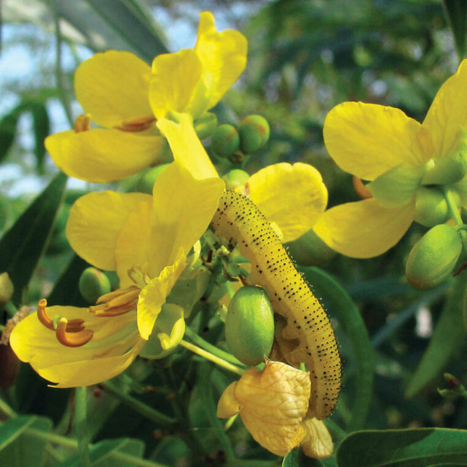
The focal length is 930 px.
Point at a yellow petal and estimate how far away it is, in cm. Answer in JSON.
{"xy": [78, 357], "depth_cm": 15.1}
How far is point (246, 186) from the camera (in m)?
0.158
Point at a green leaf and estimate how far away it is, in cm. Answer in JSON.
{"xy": [354, 336], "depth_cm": 18.6}
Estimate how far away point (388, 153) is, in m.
0.161
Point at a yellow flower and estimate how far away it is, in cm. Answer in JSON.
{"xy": [140, 276], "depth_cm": 15.6}
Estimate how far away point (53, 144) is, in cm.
17.5
